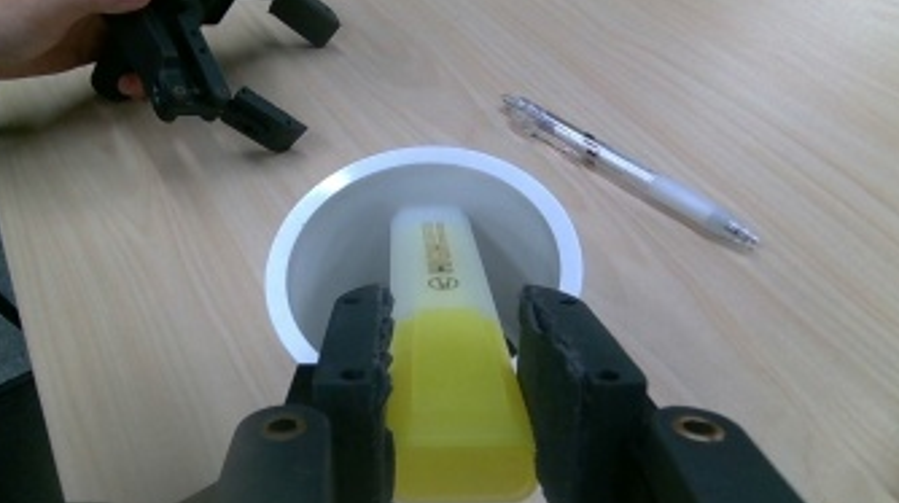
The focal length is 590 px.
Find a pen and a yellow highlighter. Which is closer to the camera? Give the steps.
Pen: pixel (536, 122), depth ≈ 30.6 cm
Yellow highlighter: pixel (456, 412), depth ≈ 9.1 cm
Compare the depths: 9.1 < 30.6
Closer to the camera: yellow highlighter
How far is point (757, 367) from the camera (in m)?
0.230
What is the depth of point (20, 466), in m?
0.341
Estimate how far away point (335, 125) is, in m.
0.338
